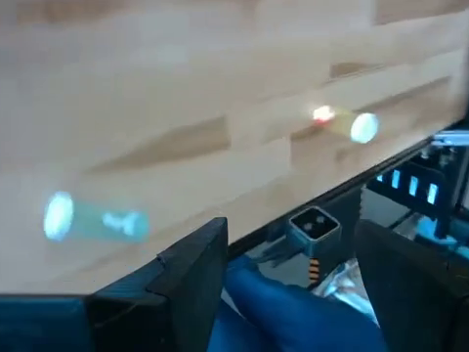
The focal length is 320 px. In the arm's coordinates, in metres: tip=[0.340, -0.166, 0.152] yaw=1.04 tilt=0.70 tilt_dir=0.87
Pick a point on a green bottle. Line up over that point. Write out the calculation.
Green bottle: pixel (96, 220)
Going straight down, the gripper lands at: (137, 128)
Gap right in the image ≈ -0.041 m
Gap up in the image ≈ -0.061 m
Image right, in the arm's axes = (cos(yaw), sin(yaw)) = (cos(1.04), sin(1.04)) = (0.506, 0.862)
Image up, in the arm's axes = (-sin(yaw), cos(yaw)) = (-0.862, 0.506)
Move = gap right · image right + gap up · image up = -0.041 · (0.506, 0.862) + (-0.061) · (-0.862, 0.506) = (0.032, -0.066) m
New position = tip + move = (0.340, -0.166) + (0.032, -0.066) = (0.372, -0.232) m
Distance to move = √(0.032² + (-0.066)²) = 0.073 m
Lined up before the move (within 0.02 m)? 0.073 ≥ 0.02, so no
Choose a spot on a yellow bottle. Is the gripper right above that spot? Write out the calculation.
Yellow bottle: pixel (351, 124)
Going straight down, the gripper lands at: (137, 128)
Gap right in the image ≈ 0.168 m
Gap up in the image ≈ -0.018 m
Image right, in the arm's axes = (cos(yaw), sin(yaw)) = (cos(1.04), sin(1.04)) = (0.506, 0.862)
Image up, in the arm's axes = (-sin(yaw), cos(yaw)) = (-0.862, 0.506)
Move = gap right · image right + gap up · image up = 0.168 · (0.506, 0.862) + (-0.018) · (-0.862, 0.506) = (0.101, 0.136) m
New position = tip + move = (0.340, -0.166) + (0.101, 0.136) = (0.441, -0.030) m
Distance to move = √(0.101² + 0.136²) = 0.169 m
Lined up (within 0.02 m)? 0.169 ≥ 0.02, so no
